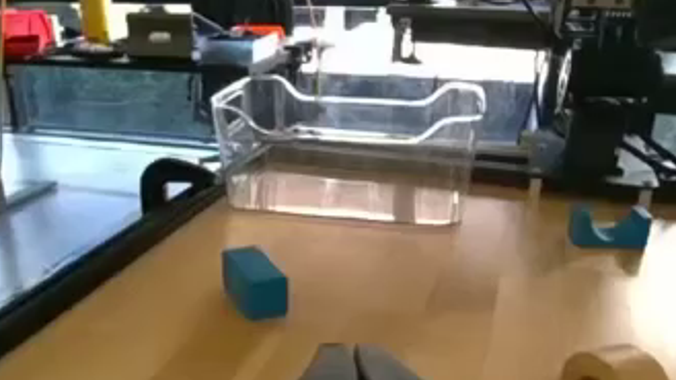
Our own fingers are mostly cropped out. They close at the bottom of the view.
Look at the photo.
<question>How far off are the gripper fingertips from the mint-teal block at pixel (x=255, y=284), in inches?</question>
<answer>14.0</answer>
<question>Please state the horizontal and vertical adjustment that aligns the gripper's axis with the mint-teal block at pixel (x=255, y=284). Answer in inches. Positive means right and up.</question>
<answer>-1.4, -4.6</answer>
